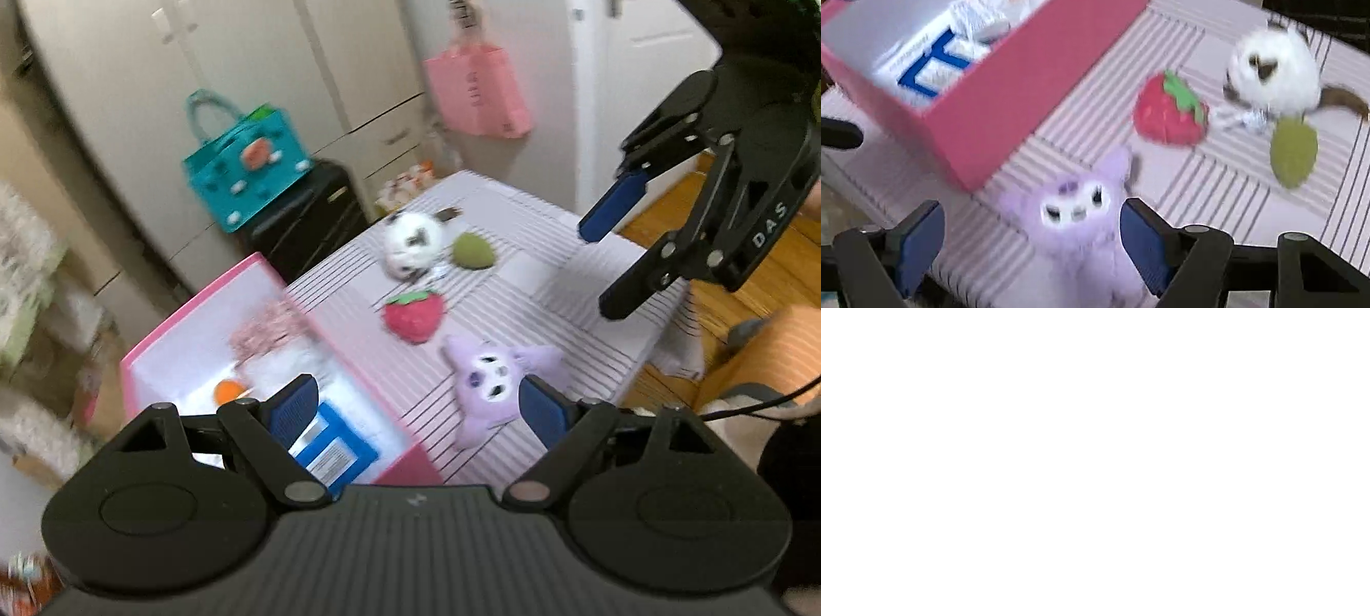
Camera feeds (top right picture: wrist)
Q1. The striped table at (x=1359, y=210) — depth in m? Reply in plain English.
A1. Roughly 0.280 metres.

Q2. How distant is the purple plush at (x=1078, y=216) from the green plush at (x=1291, y=152) in m? Reply in plain English.
A2. 0.169 metres

Q3. How wide does the hand have to open to take the red strawberry at (x=1168, y=113) in m? Reply in plain English.
A3. I'd say 0.060 metres.

